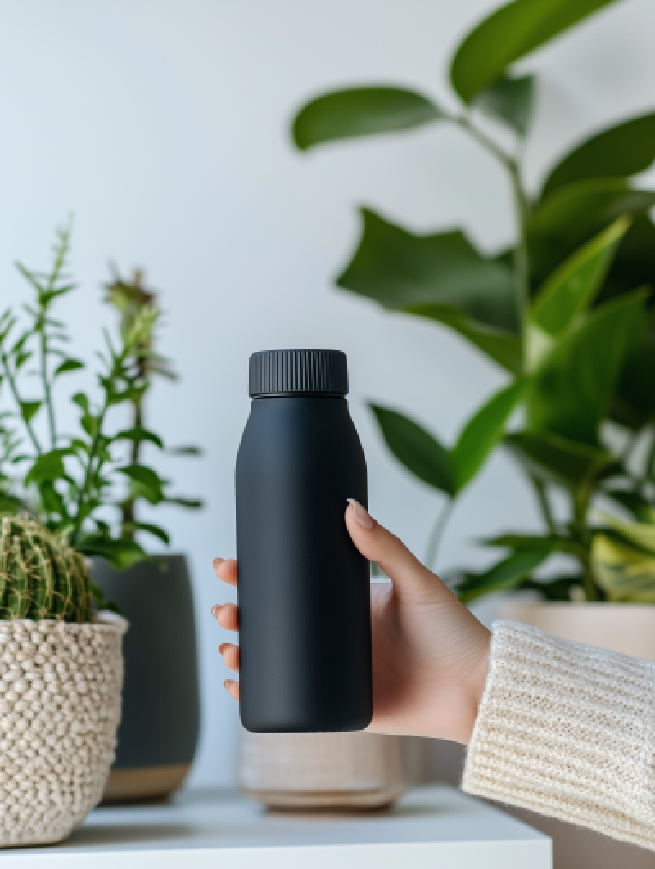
Query: Tell me the distance between the surface at [542, 272] and the ribbed bottle cap at [298, 372].
Result: 0.576 m.
Query: What's the straight distance from the beige ceramic pot at [323, 769] over to the gray ceramic planter at [153, 676]?
Result: 0.146 m.
Query: Depth reading at the black water bottle?
Result: 0.697 m.
Query: Distance of the surface at [208, 33] from the lens?
Result: 1.276 m.
Query: Is the ribbed bottle cap at [298, 372] or the gray ceramic planter at [153, 676] the nearer one?
Result: The ribbed bottle cap.
